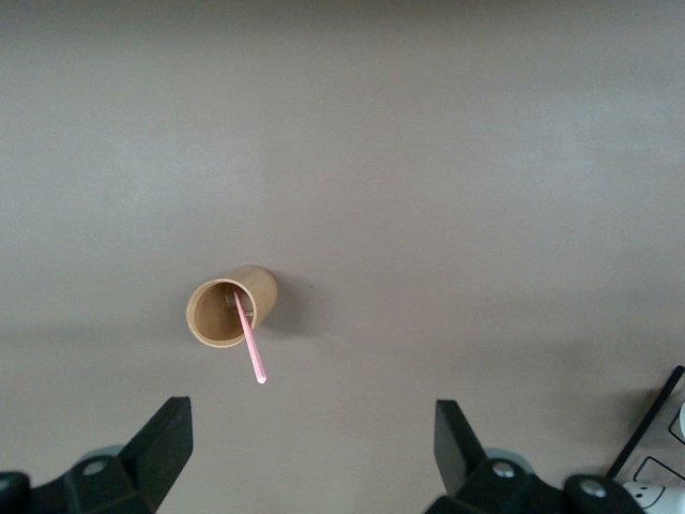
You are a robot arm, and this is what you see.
**Question:** Give the along-axis distance from the fingertip plane to the thin straight pink chopstick. Answer in metres. Just the number.
**Answer:** 0.236

**Question:** Determine whether the gripper is lined up with the thin straight pink chopstick to a tolerance of 0.05 m.
**Answer:** No.

